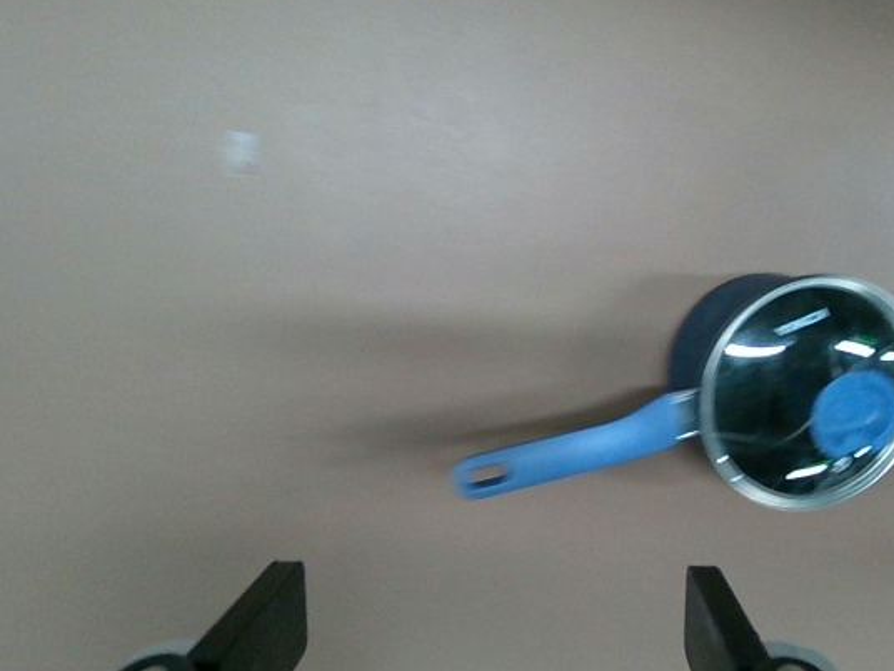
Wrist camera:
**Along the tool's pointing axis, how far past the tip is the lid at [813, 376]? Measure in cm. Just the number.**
28.9

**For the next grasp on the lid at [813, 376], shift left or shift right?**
right

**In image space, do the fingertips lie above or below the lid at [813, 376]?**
below

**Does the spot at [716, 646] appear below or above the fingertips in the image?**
below

